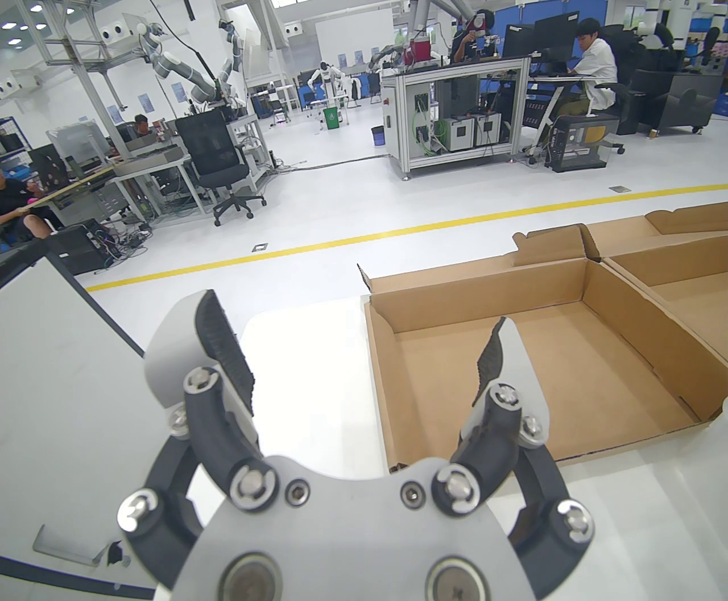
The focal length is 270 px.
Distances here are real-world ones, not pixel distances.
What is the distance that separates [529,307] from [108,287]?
326.7 cm

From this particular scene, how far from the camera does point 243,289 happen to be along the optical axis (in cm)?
197.6

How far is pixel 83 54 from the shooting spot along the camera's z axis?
3136mm

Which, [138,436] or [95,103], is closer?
[138,436]

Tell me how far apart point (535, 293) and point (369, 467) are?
0.323m

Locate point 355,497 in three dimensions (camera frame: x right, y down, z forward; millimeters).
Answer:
(0, 42, 58)

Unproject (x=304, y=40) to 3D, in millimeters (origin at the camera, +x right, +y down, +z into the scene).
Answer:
(-1033, -5395, 5241)

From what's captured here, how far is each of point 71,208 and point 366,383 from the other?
163.58 inches

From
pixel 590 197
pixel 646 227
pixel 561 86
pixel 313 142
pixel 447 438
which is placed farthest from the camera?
pixel 313 142

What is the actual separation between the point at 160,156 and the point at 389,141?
266.0 centimetres

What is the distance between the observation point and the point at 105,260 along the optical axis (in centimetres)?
278.0

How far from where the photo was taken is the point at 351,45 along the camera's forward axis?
5.077 metres

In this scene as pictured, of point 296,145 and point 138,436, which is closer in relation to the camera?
point 138,436

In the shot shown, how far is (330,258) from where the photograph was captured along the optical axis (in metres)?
2.066

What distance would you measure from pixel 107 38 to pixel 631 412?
225.86 inches

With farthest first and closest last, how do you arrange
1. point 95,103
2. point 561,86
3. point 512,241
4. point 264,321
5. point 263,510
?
point 95,103
point 561,86
point 512,241
point 264,321
point 263,510

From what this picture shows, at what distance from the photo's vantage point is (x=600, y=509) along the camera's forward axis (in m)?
0.208

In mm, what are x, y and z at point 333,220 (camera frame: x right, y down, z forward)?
(-200, -789, 2555)

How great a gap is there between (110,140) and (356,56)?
15.303 ft

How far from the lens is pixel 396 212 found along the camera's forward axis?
2.465m

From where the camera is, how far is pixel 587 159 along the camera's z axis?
2.529 metres

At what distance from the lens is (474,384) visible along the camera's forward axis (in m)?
0.320

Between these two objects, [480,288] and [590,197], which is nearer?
[480,288]
